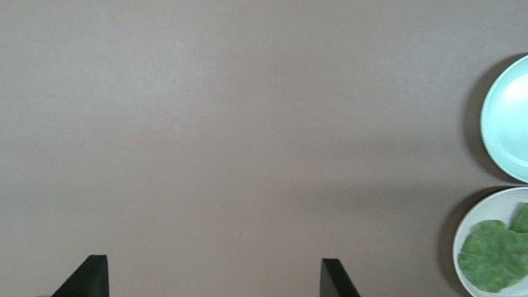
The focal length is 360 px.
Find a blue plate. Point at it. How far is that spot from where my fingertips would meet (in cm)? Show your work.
Where the fingertips would meet: pixel (214, 276), depth ≈ 16.4 cm
Blue plate: pixel (507, 113), depth ≈ 52.8 cm
Ahead = object depth − fingertip depth = 52.8 − 16.4 = 36.4 cm
Right of the fingertips ≈ 40.8 cm
Down from the fingertips ≈ -10.2 cm
Total distance = √(ahead² + right² + down²) = √(36.4² + 40.8² + (-10.2)²) = 55.6 cm
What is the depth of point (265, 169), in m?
0.568
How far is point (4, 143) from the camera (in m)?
0.591
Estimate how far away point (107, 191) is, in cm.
58.9
